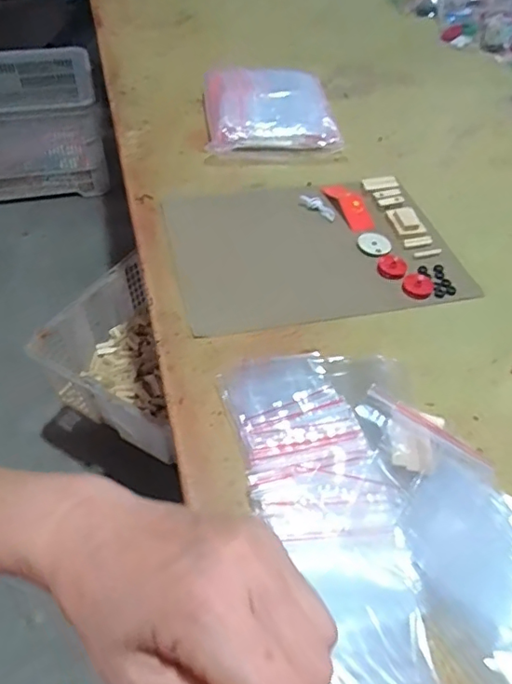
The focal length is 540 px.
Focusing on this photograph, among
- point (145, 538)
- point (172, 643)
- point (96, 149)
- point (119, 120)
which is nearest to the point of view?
point (172, 643)

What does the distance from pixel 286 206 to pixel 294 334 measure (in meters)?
0.203

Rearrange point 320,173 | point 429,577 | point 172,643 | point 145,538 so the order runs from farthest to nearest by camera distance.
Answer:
point 320,173
point 429,577
point 145,538
point 172,643

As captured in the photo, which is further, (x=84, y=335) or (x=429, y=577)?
(x=84, y=335)

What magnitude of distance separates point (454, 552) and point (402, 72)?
774 millimetres

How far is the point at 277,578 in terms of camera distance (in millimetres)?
204

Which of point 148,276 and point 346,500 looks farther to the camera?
point 148,276

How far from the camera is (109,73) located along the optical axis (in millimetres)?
854

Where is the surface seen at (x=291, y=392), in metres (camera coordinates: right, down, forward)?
(0.029, 0.041, 0.435)

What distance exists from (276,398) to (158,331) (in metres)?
0.124

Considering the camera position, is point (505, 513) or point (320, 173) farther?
point (320, 173)

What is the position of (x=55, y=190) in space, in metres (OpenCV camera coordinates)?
(-0.724, -0.546, 1.951)

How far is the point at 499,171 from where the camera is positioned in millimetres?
692

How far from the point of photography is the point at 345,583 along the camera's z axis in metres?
0.337

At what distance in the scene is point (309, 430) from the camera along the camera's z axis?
0.412 metres

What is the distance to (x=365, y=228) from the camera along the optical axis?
588 mm

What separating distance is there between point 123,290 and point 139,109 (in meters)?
0.462

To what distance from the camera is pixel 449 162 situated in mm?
702

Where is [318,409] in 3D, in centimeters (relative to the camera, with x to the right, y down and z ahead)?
(4.9, 5.3, 42.5)

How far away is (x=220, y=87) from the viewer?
0.741 meters

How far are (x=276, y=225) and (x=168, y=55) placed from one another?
0.495 meters

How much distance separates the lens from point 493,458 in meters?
0.409

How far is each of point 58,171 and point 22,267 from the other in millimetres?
408
